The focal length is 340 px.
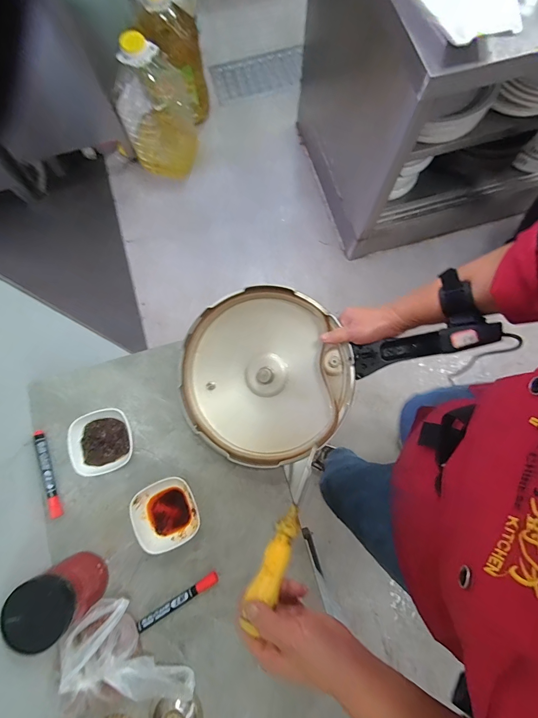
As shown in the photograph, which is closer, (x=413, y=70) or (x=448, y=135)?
(x=413, y=70)

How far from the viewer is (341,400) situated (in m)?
0.544

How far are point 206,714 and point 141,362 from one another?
541 mm

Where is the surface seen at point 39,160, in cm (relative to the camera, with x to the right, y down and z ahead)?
(-97.4, -84.2, 146.6)

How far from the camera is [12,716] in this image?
0.461 metres

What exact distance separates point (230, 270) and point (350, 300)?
537 mm

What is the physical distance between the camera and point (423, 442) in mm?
438

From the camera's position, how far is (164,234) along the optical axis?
151.4cm

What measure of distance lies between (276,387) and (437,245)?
1325mm

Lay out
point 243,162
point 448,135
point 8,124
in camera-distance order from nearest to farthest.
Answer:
1. point 448,135
2. point 8,124
3. point 243,162

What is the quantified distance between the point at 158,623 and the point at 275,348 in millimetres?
464

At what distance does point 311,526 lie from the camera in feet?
4.062

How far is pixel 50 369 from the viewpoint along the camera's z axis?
28.88 inches

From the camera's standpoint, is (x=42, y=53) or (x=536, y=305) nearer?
(x=536, y=305)

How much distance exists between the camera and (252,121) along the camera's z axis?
167.3cm

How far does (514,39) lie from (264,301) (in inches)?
29.36

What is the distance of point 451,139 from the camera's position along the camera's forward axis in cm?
100.3

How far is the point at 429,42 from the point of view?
70.7 cm

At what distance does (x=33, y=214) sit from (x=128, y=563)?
167.8 cm

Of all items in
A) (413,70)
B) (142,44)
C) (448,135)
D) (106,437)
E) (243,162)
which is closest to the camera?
(106,437)

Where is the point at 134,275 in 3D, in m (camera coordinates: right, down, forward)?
(-0.574, -0.354, 1.472)

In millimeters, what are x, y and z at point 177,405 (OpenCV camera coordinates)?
(-161, 81, 605)

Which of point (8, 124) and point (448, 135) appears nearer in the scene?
point (448, 135)
